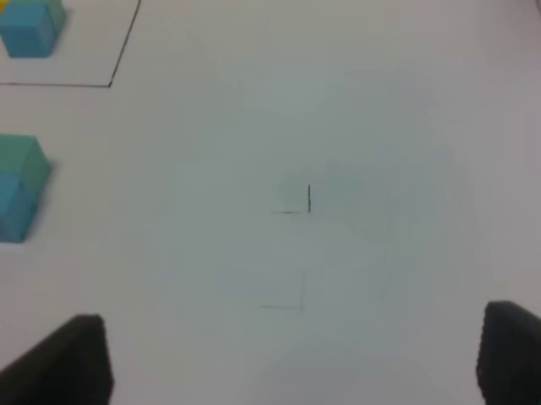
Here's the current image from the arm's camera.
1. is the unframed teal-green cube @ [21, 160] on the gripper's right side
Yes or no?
No
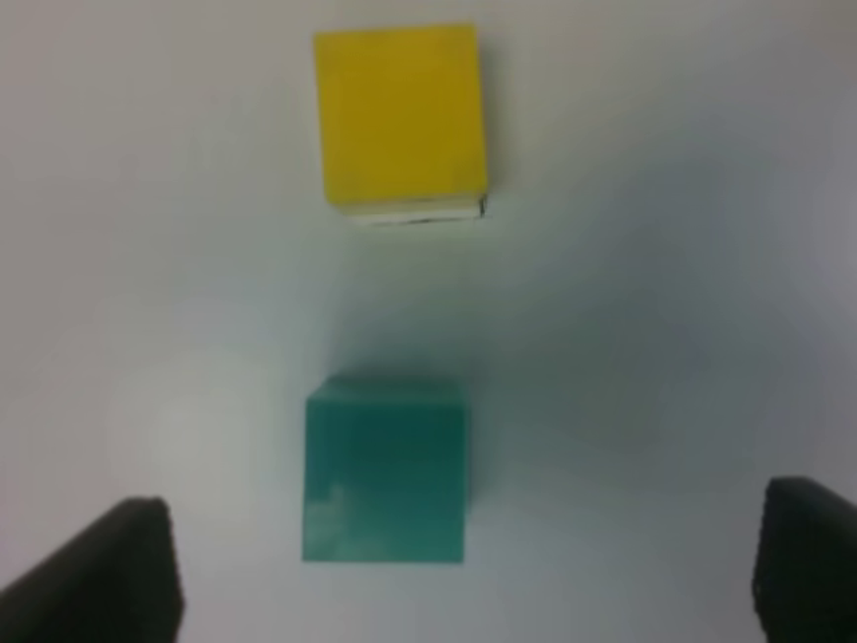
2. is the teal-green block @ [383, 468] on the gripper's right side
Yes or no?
No
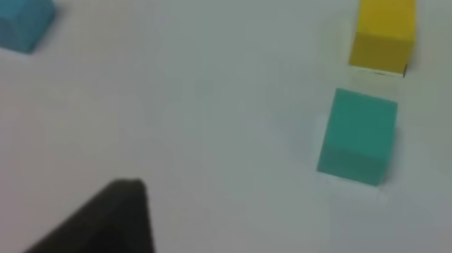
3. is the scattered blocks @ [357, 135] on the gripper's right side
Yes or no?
Yes
